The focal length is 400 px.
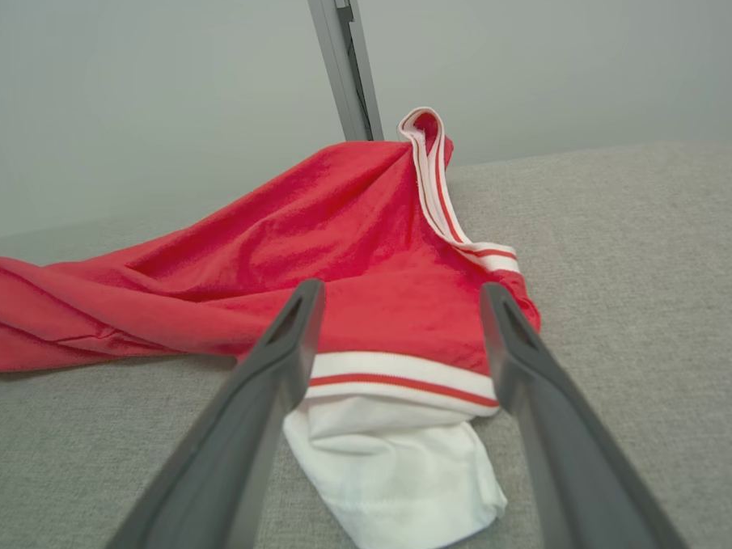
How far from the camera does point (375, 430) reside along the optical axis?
0.162m

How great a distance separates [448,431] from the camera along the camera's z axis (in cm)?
16.0

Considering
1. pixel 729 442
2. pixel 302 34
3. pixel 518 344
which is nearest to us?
pixel 518 344

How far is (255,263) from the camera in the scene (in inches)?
10.46

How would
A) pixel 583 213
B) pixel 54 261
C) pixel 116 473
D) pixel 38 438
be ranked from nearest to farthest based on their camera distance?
pixel 116 473 → pixel 38 438 → pixel 583 213 → pixel 54 261

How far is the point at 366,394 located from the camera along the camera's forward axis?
0.524 ft

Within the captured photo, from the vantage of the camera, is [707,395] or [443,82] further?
[443,82]

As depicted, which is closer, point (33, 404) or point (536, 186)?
point (33, 404)

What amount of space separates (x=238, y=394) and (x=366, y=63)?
2.016ft

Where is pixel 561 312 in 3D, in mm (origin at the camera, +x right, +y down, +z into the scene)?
(106, 20, 205)

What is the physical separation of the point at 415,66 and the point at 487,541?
1.966ft

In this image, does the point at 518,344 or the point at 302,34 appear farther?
the point at 302,34

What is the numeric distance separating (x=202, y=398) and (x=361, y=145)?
0.208m

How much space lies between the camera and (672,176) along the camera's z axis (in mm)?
288

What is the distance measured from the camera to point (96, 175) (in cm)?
78.7

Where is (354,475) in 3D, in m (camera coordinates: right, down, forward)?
(-0.004, 0.079, 0.157)

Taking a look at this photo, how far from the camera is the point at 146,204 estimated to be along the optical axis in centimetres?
81.1

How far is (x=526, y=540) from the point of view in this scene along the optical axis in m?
0.137

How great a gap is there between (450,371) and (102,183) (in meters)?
0.855

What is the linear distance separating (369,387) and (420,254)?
0.117 metres

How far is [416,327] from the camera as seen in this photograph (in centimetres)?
19.5

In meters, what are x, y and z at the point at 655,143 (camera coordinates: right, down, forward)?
(0.272, -0.124, 0.342)
